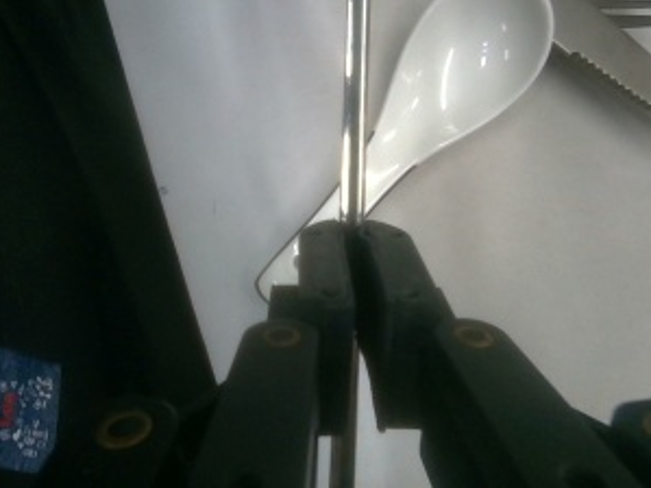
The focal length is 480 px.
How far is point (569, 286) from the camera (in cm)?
17.2
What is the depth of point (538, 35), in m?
0.151
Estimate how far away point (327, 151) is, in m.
0.172
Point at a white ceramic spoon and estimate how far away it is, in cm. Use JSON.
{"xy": [480, 40], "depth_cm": 15.6}
